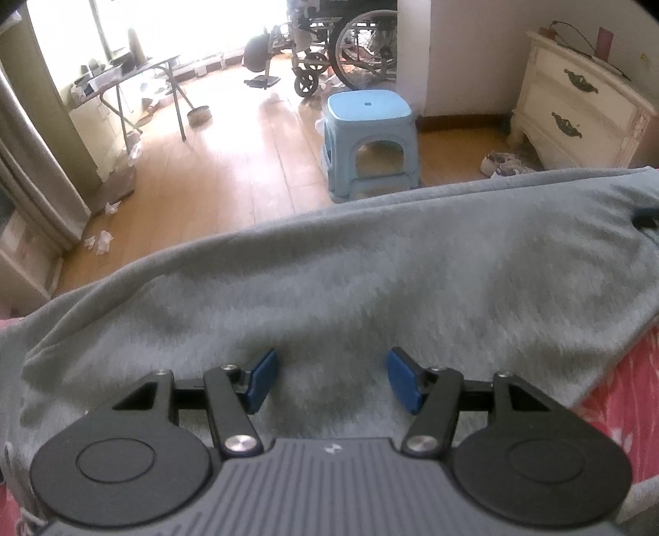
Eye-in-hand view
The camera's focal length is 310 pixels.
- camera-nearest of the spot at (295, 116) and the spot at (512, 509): The spot at (512, 509)
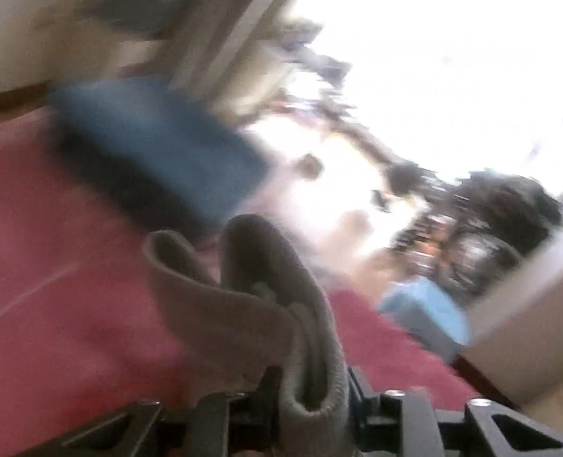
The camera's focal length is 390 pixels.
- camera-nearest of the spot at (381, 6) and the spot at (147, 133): The spot at (147, 133)
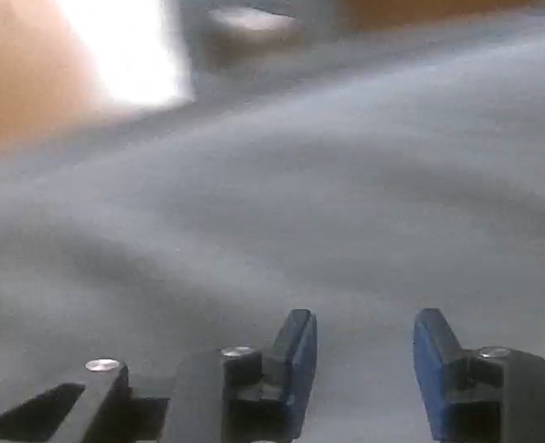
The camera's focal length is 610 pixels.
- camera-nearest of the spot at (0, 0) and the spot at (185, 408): The spot at (185, 408)
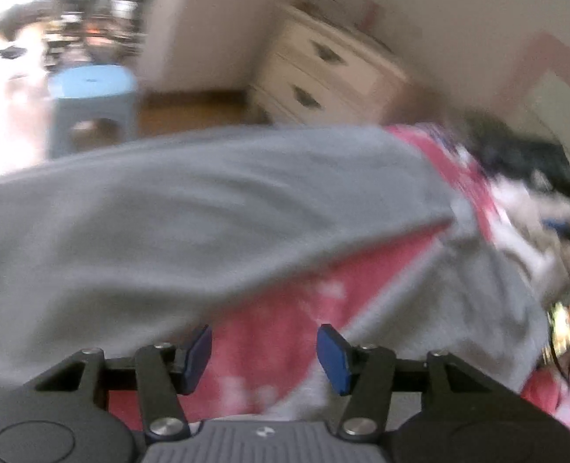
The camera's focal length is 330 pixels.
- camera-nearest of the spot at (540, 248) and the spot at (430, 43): The spot at (540, 248)
